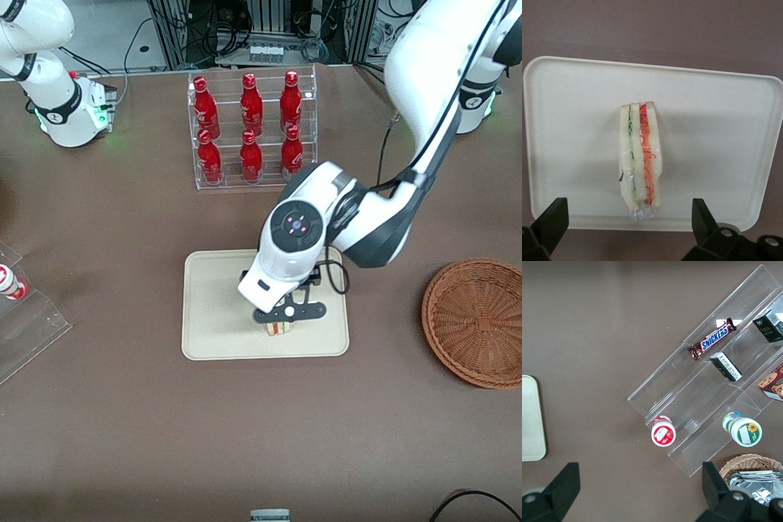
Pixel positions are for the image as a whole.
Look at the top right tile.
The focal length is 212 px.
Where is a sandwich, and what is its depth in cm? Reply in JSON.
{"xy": [640, 161], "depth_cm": 25.4}
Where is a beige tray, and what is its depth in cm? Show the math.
Location: (722, 147)
Edges: (526, 139), (772, 160)
Span in the image = √((772 − 526)² + (160 − 139)²) = 247 px
Physical span ≈ 38.6 cm
Depth = focal length × physical span / span in the image = 212 × 38.6 / 247 = 33.1 cm
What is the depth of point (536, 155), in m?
0.32
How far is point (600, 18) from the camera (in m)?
0.28
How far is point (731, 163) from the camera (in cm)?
34.2
